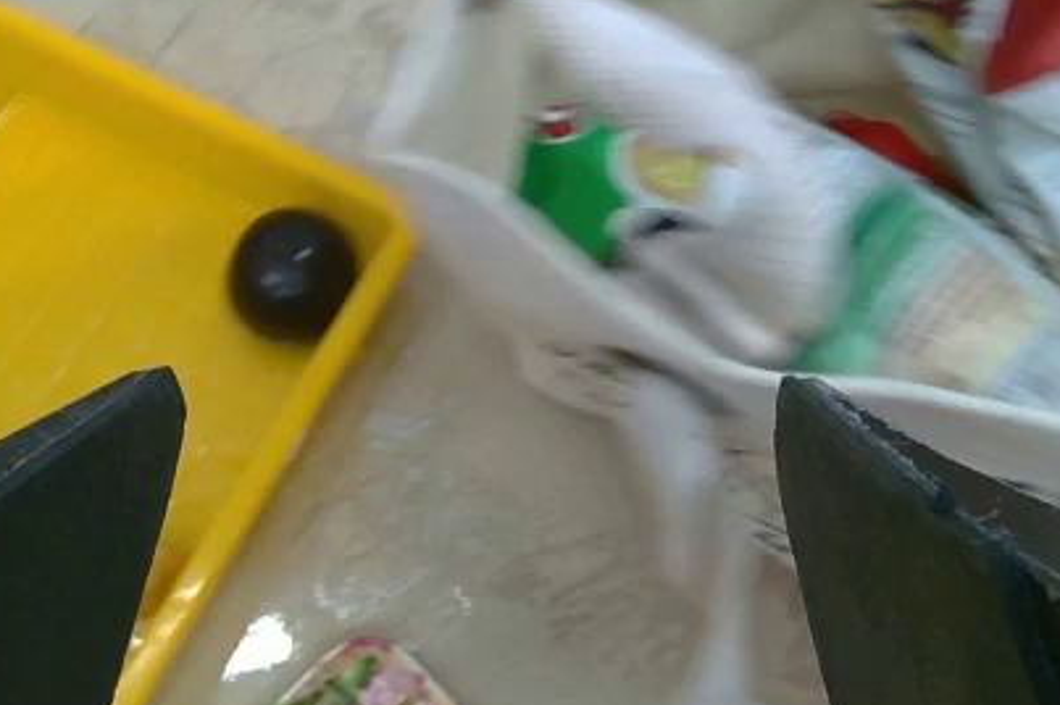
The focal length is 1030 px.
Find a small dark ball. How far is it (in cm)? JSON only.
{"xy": [293, 272], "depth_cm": 44.5}
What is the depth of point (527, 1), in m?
0.212
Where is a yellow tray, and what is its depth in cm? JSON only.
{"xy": [14, 238], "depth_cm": 49.3}
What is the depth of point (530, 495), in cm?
46.7
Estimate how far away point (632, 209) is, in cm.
18.6
